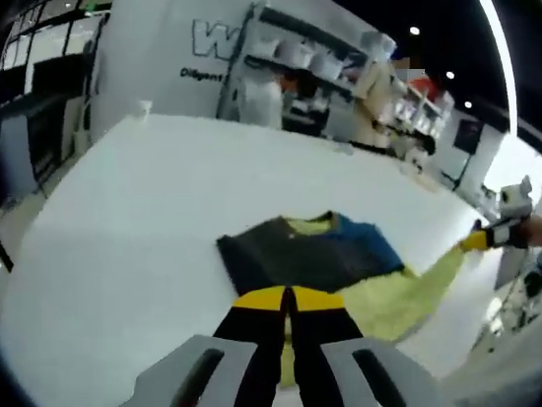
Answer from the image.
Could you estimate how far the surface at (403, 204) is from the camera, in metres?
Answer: The depth is 0.386 m.
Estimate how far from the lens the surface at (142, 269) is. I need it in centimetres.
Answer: The depth is 20.0 cm.
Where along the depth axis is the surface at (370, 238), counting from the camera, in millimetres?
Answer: The surface at (370, 238) sits about 282 mm away.
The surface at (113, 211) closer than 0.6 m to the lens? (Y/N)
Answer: Y
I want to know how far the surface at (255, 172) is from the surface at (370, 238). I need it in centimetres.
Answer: That's roughly 23.3 cm.
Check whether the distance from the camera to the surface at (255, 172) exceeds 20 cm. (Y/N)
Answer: Y
